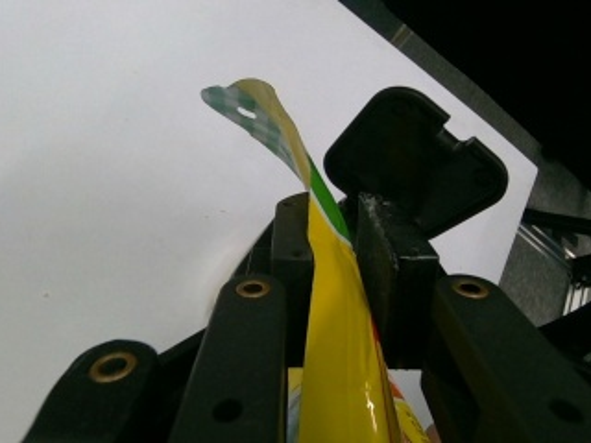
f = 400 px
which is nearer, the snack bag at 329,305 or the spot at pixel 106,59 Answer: snack bag at 329,305
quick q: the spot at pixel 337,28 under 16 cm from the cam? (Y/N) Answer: N
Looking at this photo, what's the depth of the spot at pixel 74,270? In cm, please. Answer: 24
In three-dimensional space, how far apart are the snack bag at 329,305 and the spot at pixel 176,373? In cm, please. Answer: 3
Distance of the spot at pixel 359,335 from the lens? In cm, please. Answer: 8
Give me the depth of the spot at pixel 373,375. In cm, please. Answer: 7
